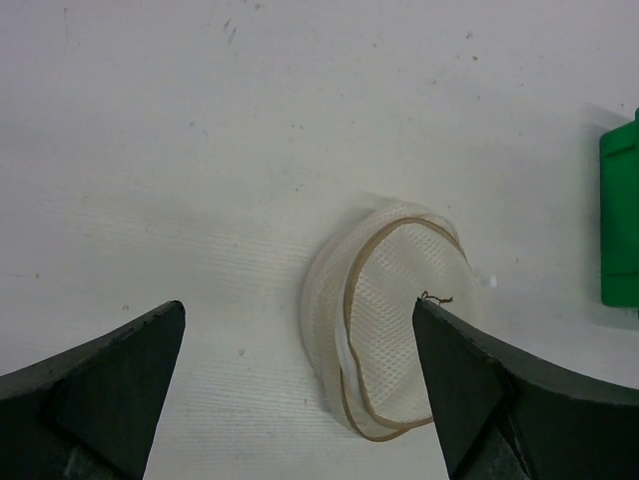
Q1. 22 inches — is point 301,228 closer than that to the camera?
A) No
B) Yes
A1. B

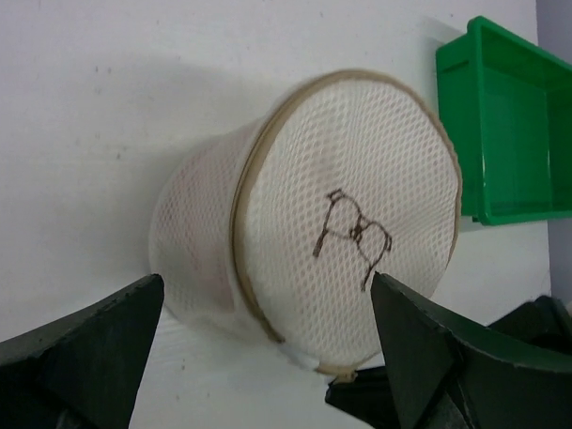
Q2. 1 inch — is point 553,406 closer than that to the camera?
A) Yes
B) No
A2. B

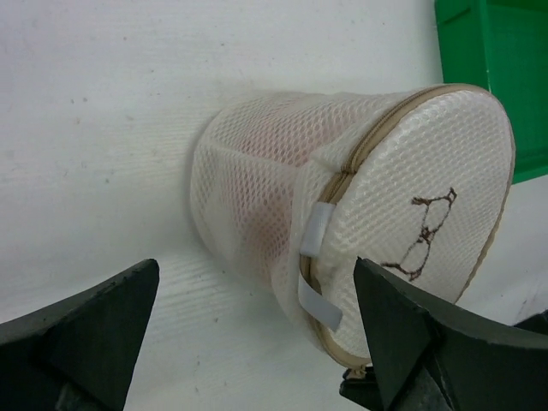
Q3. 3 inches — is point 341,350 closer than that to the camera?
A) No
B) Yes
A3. A

